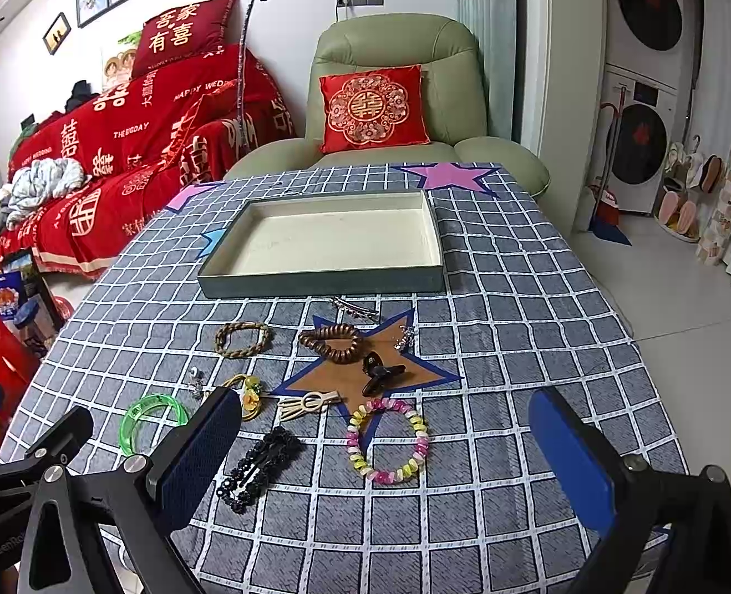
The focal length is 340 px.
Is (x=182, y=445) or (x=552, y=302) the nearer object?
(x=182, y=445)

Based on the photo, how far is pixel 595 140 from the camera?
122.2 cm

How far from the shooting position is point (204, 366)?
0.317 meters

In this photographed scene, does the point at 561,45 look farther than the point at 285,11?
No

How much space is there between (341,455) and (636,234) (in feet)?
6.749

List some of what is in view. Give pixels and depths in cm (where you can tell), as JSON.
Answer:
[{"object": "empty grey tray", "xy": [321, 284], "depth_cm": 37.6}, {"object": "cream hair clip", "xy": [310, 404], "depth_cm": 27.7}, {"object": "braided rope bracelet", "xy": [242, 339]}, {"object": "pastel bead bracelet", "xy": [387, 439]}, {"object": "green bangle", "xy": [153, 422]}, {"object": "brown wooden bead bracelet", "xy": [338, 343]}]

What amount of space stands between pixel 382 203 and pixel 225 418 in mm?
477

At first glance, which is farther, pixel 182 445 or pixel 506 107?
pixel 506 107

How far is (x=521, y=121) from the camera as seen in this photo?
126.2 centimetres

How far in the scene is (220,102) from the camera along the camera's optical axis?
110.9 cm

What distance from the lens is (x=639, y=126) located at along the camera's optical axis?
122.0cm

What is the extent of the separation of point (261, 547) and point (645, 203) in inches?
93.12

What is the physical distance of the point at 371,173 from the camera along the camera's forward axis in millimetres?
668

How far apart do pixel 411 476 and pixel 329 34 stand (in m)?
1.694

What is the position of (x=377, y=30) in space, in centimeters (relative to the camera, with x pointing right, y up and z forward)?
(3.5, 117.1, 116.4)

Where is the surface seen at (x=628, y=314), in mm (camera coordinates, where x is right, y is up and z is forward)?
(1030, -71, 1052)

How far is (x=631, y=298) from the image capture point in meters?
1.116

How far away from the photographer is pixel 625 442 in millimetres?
209
